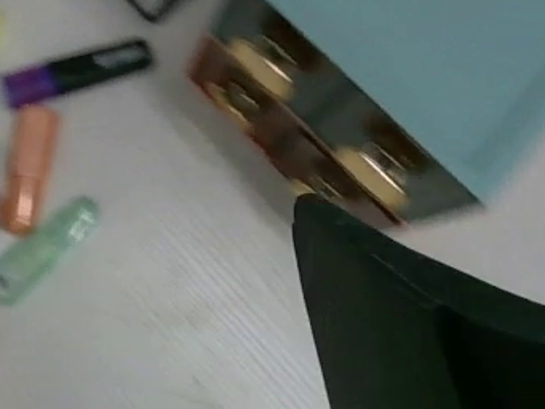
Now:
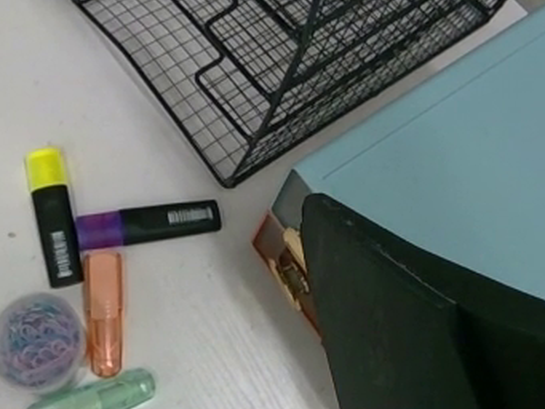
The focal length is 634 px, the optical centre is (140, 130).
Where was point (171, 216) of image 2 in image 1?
[99, 59]
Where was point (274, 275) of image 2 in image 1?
[213, 102]
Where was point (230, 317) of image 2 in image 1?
[176, 150]
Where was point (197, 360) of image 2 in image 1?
[150, 197]
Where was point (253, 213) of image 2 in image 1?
[184, 43]
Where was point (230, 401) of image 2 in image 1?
[189, 230]
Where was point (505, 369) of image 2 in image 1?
on the gripper
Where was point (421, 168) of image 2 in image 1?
out of view
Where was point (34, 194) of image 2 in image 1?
out of view
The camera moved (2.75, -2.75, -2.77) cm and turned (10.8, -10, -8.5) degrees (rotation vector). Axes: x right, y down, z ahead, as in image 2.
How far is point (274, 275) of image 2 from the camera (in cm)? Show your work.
Same point in image 1: (213, 102)
Lens distortion: small
Corrected for the turn = (213, 102) rotated by (-10.8, 10, 8.5) degrees = (324, 243)
Disparity in x = 324 - 274 = 50 px
Pixels from centre = 324 - 140 = 184 px
Depth = (focal length * move right - pixels from centre * move ahead) / disparity = (634 * 2.75 - 184 * (-2.77)) / 50 = (1743.5 - (-509.68)) / 50 = 2253.18 / 50 = 45.1 cm
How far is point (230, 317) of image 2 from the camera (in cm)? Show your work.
Same point in image 1: (176, 150)
Lens distortion: small
Corrected for the turn = (176, 150) rotated by (-10.8, 10, 8.5) degrees = (279, 288)
Disparity in x = 279 - 230 = 49 px
Pixels from centre = 279 - 140 = 139 px
Depth = (focal length * move right - pixels from centre * move ahead) / disparity = (634 * 2.75 - 139 * (-2.77)) / 49 = (1743.5 - (-385.03)) / 49 = 2128.53 / 49 = 43.4 cm
